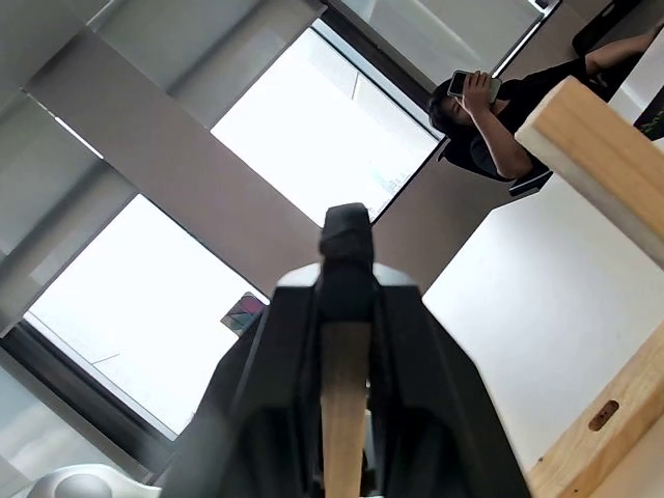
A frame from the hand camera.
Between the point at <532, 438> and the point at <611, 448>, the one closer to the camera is the point at <611, 448>.
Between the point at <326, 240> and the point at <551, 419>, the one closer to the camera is the point at <326, 240>.
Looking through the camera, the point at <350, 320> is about 7.6 centimeters away.
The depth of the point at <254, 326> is 7.7 centimeters.
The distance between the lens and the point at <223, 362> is 6.8 centimeters.
